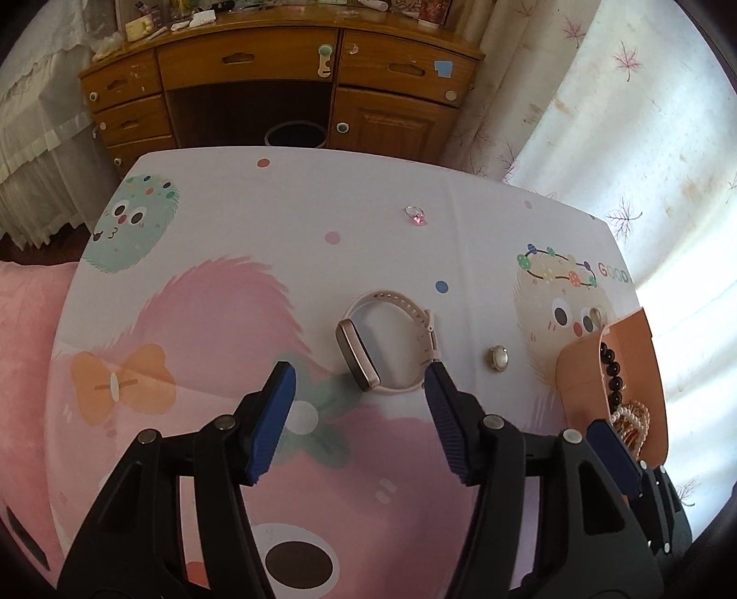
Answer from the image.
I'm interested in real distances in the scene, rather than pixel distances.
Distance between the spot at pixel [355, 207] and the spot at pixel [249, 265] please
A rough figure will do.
My estimate is 10 centimetres.
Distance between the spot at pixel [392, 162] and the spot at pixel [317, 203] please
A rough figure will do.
My estimate is 10 centimetres.
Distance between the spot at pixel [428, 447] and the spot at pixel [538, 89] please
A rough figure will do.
My estimate is 58 centimetres.
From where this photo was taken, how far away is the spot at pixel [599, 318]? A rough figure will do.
22 centimetres.
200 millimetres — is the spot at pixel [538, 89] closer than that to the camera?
no
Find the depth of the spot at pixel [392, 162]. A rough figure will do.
Approximately 27 centimetres.
